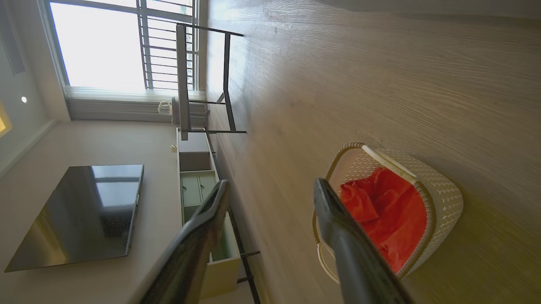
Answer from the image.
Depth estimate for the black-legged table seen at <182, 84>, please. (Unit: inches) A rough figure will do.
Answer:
Close to 53 in.
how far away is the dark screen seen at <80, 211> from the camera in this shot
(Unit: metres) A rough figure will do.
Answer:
That's 1.72 m.
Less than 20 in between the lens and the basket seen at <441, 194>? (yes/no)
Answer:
Yes.
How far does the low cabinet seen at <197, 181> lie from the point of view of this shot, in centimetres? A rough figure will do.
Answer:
190 cm from the camera.
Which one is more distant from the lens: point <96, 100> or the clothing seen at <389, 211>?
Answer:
I'd go with point <96, 100>.
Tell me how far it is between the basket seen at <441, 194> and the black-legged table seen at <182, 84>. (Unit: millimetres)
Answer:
Roughly 1398 mm in a straight line.
